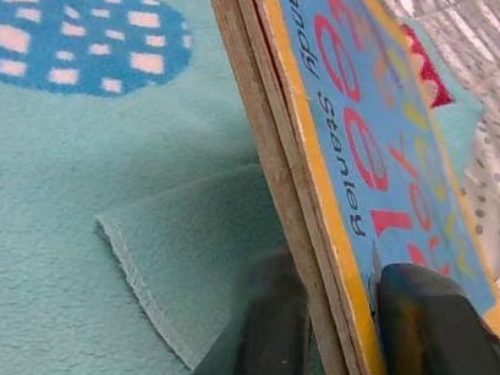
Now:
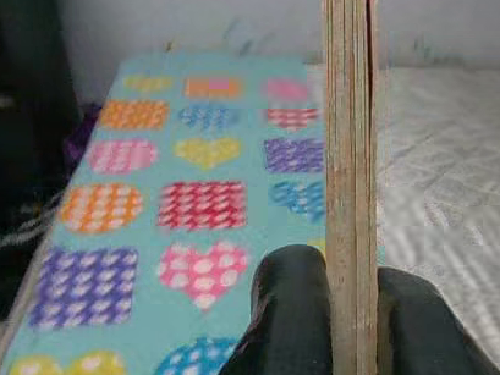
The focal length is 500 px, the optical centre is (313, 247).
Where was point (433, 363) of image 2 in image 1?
on the gripper
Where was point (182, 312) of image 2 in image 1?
out of view
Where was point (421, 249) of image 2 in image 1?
[421, 2]
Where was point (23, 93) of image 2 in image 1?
out of view
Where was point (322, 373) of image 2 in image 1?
on the gripper
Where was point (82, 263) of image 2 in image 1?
out of view
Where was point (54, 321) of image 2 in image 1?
out of view
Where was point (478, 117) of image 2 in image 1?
out of view
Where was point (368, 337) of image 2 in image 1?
moved
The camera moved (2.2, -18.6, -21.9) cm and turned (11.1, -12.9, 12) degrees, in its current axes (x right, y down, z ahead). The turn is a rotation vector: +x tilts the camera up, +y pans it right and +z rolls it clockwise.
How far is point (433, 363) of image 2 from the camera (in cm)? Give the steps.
In image 1: it moves with the camera, so can't triangulate
Estimated depth ≈ 6.6 cm
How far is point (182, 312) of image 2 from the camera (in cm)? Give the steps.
In image 1: out of view, so can't triangulate
Estimated depth ≈ 60.2 cm
